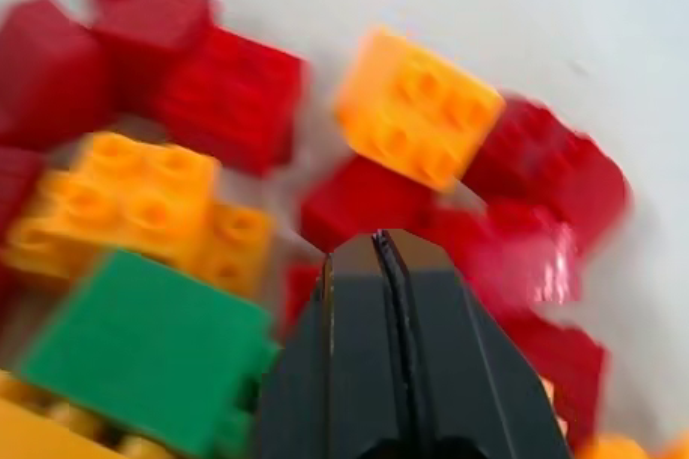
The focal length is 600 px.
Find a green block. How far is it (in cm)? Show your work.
Position in the image: (152, 348)
Edges: (61, 308), (247, 393)
Apparent span = √((247 - 61)² + (393 - 308)²) = 205 px
True span ≈ 3.7 cm
Depth = focal length × true span / apparent span = 600 × 3.7 / 205 = 10.8 cm
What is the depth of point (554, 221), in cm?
14.6
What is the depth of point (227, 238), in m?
0.14
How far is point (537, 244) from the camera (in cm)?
14.2
